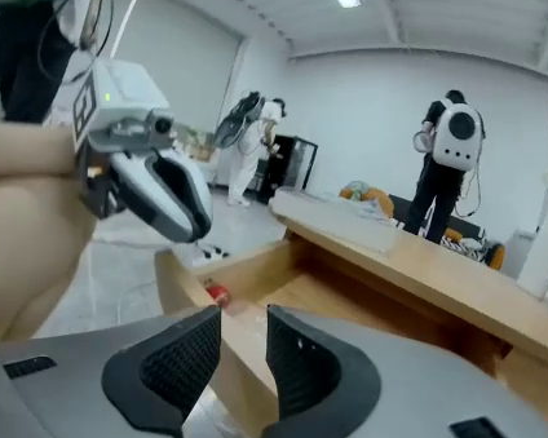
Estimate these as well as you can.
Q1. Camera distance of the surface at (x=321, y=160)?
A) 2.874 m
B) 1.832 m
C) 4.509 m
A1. A) 2.874 m

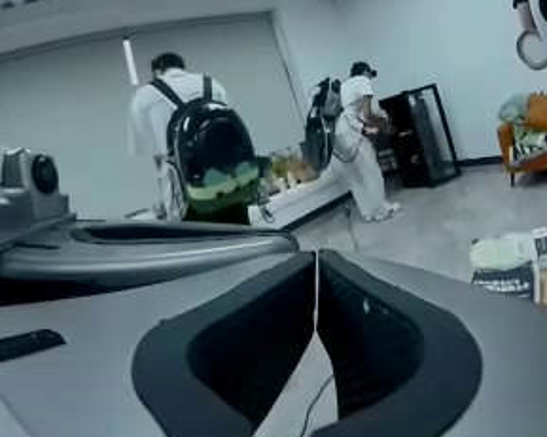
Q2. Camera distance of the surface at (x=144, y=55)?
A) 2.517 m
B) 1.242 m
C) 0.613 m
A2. A) 2.517 m

